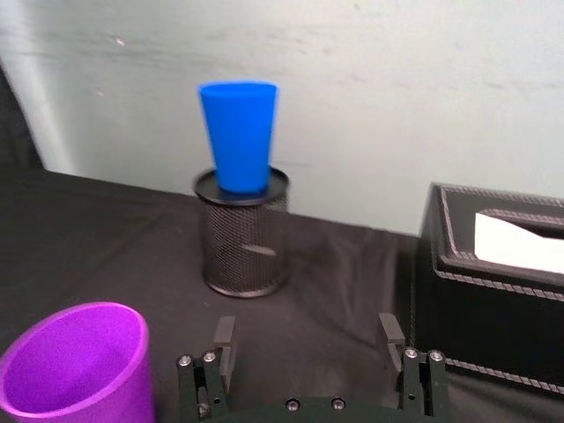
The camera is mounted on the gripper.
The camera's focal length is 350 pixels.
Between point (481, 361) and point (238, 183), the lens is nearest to point (481, 361).
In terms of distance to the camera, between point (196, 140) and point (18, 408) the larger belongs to point (196, 140).
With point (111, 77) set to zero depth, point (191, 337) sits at -515 millimetres.
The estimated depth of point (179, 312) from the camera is 301 millimetres.
